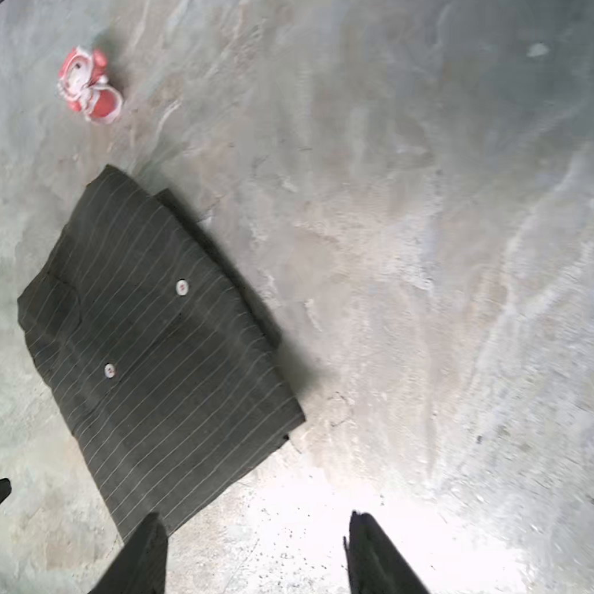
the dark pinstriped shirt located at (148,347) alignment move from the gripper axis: 8.6cm left; 9.2cm down.
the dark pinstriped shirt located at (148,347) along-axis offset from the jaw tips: 23.0cm.
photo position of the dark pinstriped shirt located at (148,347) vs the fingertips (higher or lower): Higher.
